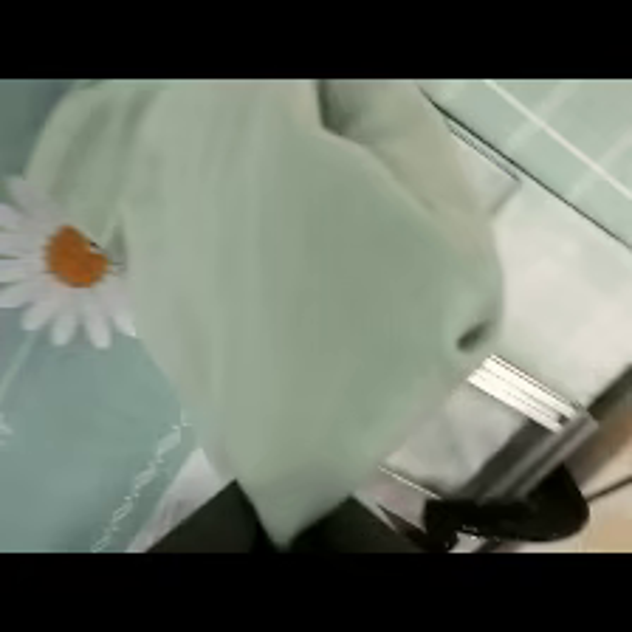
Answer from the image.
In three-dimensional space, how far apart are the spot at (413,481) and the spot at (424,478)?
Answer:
Approximately 0.3 inches.
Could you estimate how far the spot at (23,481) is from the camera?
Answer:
19.1 inches from the camera.
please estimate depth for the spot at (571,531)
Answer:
It's 19.3 inches away.
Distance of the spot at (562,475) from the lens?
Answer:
Depth: 19.4 inches.
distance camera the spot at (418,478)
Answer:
About 19.5 inches.
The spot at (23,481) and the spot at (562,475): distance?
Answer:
About 16.0 inches apart.
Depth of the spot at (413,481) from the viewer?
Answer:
Maybe 19.5 inches.
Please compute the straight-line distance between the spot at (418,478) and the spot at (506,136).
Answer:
They're about 9.9 inches apart.
